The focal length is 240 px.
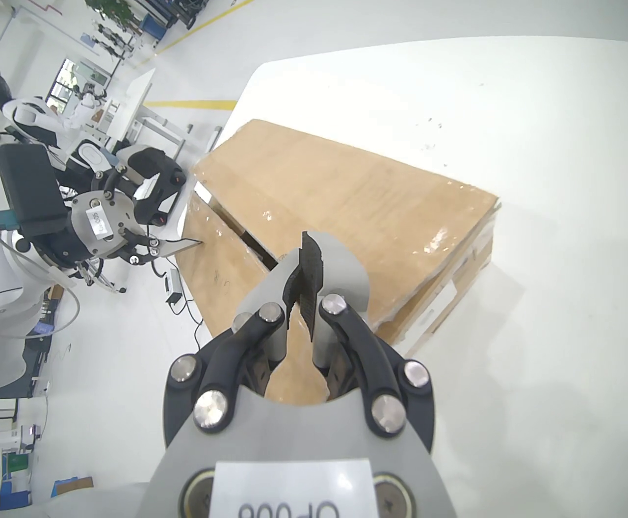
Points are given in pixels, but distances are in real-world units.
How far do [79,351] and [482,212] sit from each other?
13.355 ft

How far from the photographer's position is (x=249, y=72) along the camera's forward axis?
6.626ft

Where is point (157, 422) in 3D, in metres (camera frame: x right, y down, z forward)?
(-1.014, 1.171, 1.542)

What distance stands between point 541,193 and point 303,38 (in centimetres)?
211.3

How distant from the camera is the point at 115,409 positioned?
1909 millimetres

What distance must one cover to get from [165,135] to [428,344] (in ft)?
8.967

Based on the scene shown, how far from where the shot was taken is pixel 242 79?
206.1 cm

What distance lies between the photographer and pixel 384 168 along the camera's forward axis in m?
0.179

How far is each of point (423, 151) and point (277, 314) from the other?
0.350 meters

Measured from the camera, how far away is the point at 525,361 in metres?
0.217

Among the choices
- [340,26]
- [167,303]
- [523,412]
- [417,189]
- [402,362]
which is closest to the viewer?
[402,362]

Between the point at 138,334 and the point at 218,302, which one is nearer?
the point at 218,302

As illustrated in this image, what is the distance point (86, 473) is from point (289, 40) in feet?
13.913

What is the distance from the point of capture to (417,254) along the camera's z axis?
140 millimetres

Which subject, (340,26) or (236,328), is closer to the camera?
(236,328)

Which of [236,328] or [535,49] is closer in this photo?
[236,328]

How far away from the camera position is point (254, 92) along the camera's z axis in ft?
2.215

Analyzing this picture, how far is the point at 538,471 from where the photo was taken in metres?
0.186

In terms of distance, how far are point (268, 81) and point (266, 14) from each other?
2.396 meters

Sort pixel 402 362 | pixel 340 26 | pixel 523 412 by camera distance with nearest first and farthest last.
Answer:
pixel 402 362
pixel 523 412
pixel 340 26

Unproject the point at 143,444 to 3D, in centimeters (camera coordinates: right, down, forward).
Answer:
(-115.1, 137.1, 157.4)

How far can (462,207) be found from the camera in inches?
5.51

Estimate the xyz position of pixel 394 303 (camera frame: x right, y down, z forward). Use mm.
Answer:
(49, 29, 129)
